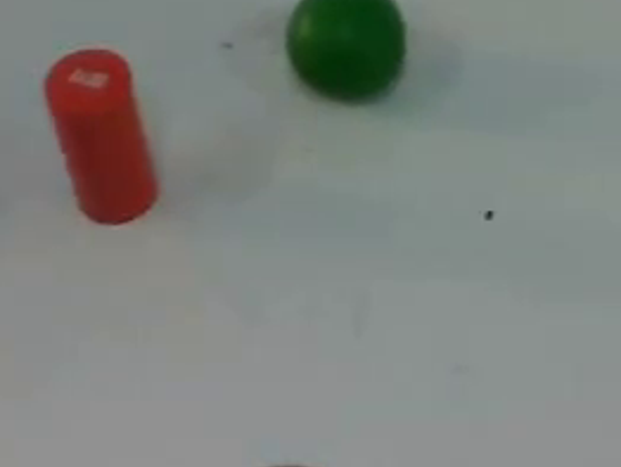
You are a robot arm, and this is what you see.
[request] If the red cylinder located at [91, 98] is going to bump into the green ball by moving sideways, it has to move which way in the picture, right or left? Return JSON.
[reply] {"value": "right"}
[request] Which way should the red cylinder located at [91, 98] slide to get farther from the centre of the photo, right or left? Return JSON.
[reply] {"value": "left"}
